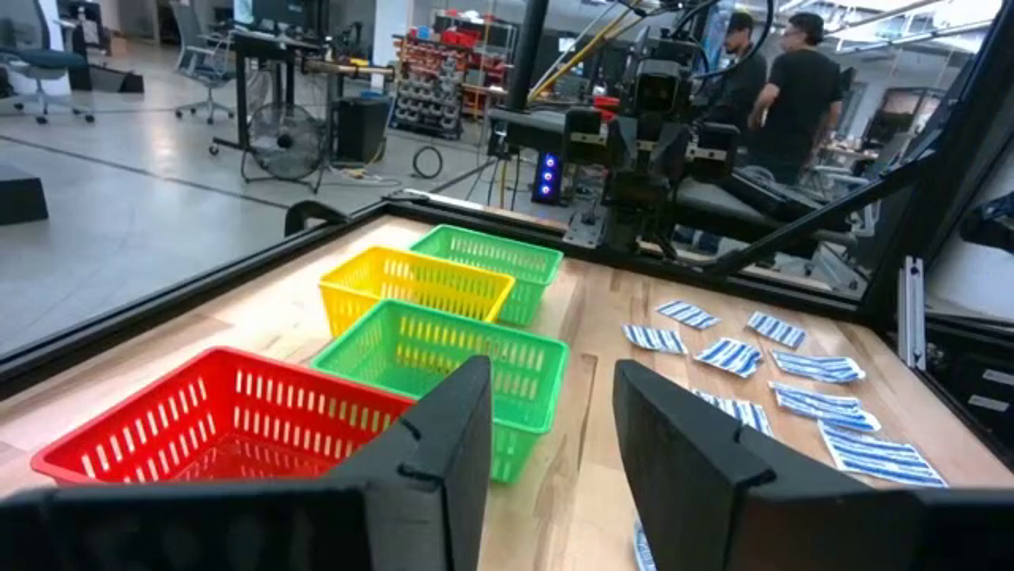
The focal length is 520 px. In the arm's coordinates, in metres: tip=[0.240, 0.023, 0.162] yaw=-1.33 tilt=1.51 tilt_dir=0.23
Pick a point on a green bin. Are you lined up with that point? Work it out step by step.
Green bin: at (409, 341)
Going straight down, the gripper lands: below the image
Gap right in the image ≈ -0.071 m
Gap up in the image ≈ 0.283 m
Image right, in the arm's axes = (cos(yaw), sin(yaw)) = (cos(-1.33), sin(-1.33)) = (0.238, -0.971)
Image up, in the arm's axes = (-sin(yaw), cos(yaw)) = (0.971, 0.238)
Move = gap right * image right + gap up * image up = -0.071 * (0.238, -0.971) + 0.283 * (0.971, 0.238) = (0.258, 0.136) m
New position = tip + move = (0.240, 0.023) + (0.258, 0.136) = (0.498, 0.159) m
Length of the move = sqrt(0.258^2 + 0.136^2) = 0.292 m
Lined up (within 0.02 m)? 0.292 >= 0.02, so no
